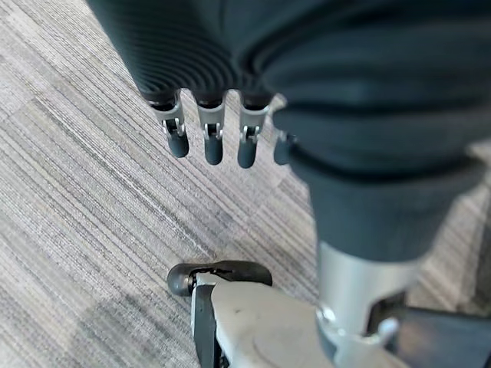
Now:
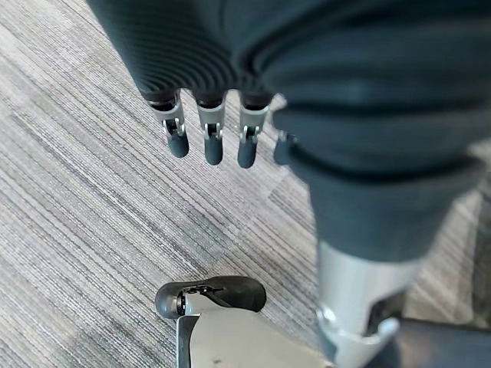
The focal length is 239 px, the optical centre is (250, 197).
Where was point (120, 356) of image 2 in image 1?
[134, 330]
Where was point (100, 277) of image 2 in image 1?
[116, 255]
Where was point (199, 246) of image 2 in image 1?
[210, 231]
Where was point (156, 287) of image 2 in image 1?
[168, 267]
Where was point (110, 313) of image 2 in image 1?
[125, 289]
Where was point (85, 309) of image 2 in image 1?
[102, 284]
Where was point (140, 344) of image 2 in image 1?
[153, 319]
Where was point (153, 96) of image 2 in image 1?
on the gripper
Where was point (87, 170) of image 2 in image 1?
[105, 155]
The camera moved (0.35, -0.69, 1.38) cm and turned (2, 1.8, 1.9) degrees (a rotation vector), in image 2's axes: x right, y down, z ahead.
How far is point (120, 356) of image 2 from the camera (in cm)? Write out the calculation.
Same point in image 1: (134, 330)
Lens distortion: small
With the camera's turn undone = (134, 330) rotated by (-2, -1.8, -1.9) degrees = (127, 347)
Parallax in y = 347 - 356 = -9 px, too small to triangulate
Estimated depth ≈ 37.7 cm
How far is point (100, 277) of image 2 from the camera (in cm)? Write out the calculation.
Same point in image 1: (116, 255)
Lens distortion: small
With the camera's turn undone = (116, 255) rotated by (-2, -1.8, -1.9) degrees = (107, 270)
Parallax in x = 107 - 100 = 7 px, too small to triangulate
Estimated depth ≈ 39.8 cm
